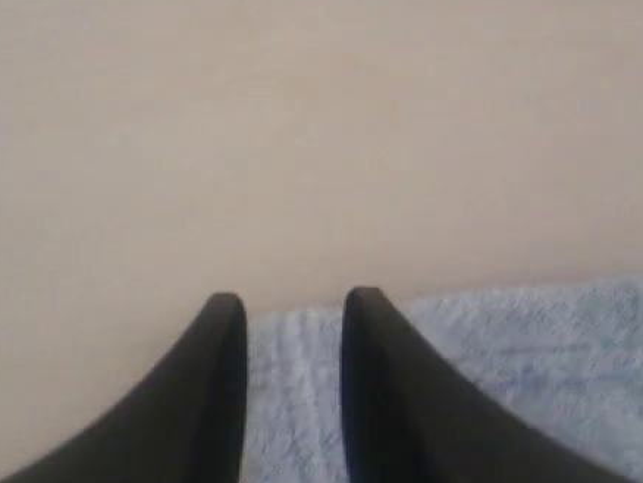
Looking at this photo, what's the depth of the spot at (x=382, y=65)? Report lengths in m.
0.214

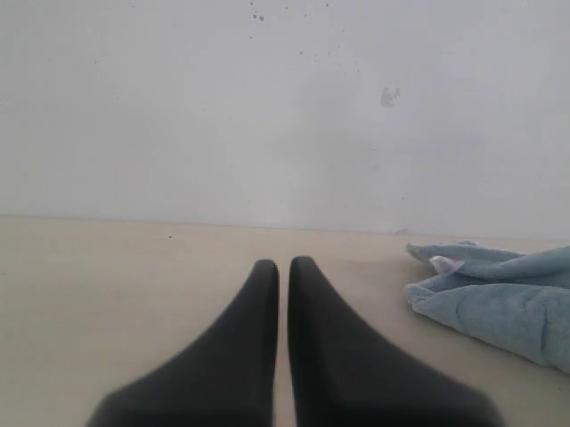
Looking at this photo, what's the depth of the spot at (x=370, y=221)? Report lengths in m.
0.713

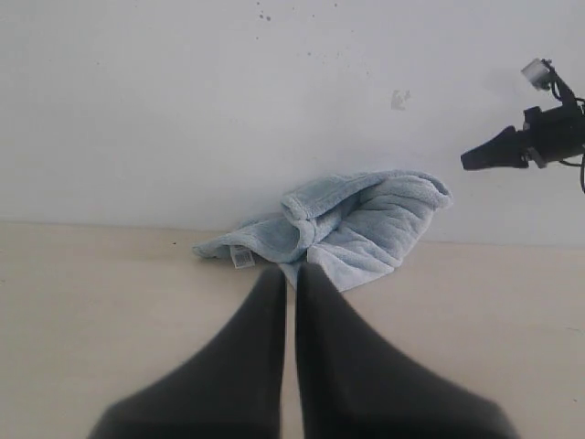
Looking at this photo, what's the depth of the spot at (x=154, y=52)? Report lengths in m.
0.576

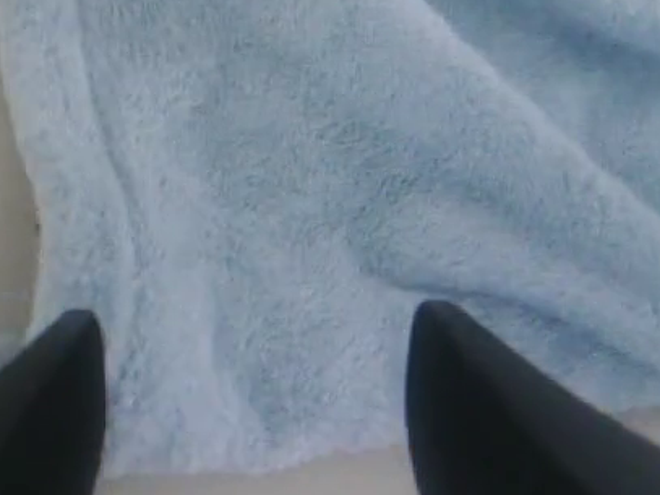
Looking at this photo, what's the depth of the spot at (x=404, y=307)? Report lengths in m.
0.224

